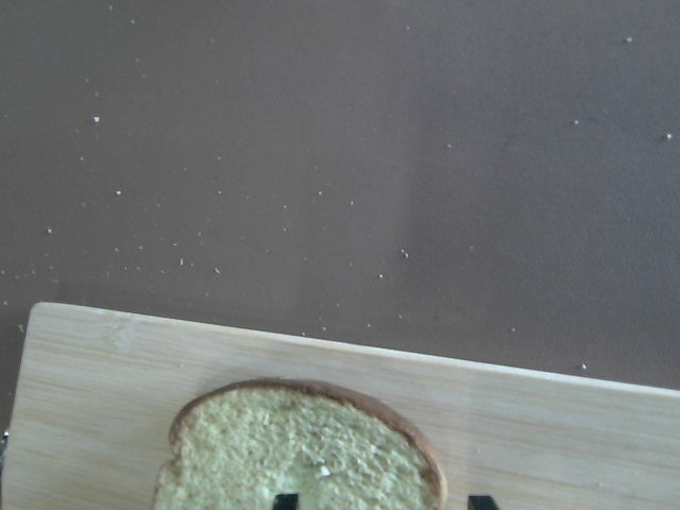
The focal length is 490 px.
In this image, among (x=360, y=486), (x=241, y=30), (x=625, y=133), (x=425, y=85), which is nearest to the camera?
(x=360, y=486)

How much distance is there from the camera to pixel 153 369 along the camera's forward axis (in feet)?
0.706

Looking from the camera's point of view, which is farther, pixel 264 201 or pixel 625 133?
pixel 264 201

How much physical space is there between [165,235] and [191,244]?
0.015m

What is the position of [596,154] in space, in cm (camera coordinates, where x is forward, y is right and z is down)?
(19.9, 10.3, -4.0)

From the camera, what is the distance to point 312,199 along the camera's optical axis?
0.225 metres

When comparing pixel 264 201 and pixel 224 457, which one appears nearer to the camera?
pixel 224 457

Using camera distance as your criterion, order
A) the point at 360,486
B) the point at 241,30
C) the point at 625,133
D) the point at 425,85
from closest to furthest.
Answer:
the point at 360,486
the point at 625,133
the point at 425,85
the point at 241,30

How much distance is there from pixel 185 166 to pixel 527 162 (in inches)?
6.25

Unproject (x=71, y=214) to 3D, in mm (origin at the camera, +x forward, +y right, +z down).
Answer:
(254, -140, -20)

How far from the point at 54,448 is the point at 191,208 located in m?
0.125

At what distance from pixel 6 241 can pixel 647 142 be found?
1.018 feet

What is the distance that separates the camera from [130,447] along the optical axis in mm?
213

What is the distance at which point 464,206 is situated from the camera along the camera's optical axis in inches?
8.21

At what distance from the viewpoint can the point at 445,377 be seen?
189 mm

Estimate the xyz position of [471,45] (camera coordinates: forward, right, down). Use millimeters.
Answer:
(216, 57, -92)

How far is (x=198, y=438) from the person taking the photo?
0.186 metres

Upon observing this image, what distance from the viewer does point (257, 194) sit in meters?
0.231

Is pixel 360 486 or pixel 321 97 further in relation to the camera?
pixel 321 97

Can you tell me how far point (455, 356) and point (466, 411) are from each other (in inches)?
0.95

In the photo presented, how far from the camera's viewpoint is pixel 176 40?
252 mm

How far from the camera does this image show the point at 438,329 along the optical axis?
205 mm

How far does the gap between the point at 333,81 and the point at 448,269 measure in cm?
10.2
